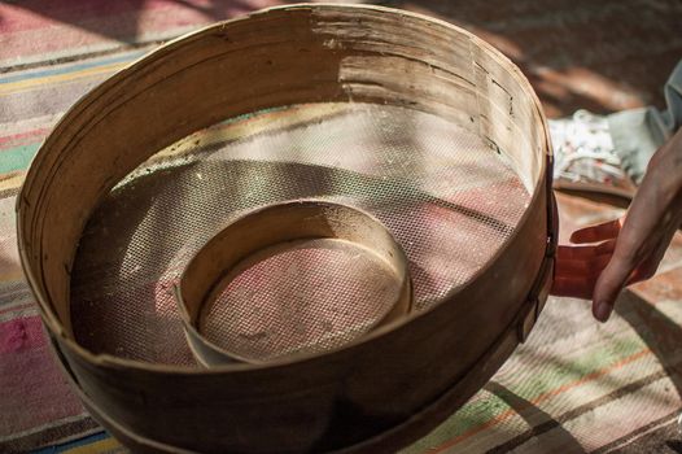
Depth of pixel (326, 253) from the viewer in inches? 43.6 inches.
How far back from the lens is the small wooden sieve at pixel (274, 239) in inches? 44.2 inches.
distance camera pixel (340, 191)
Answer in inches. 47.0 inches.
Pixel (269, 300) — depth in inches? 42.2 inches.
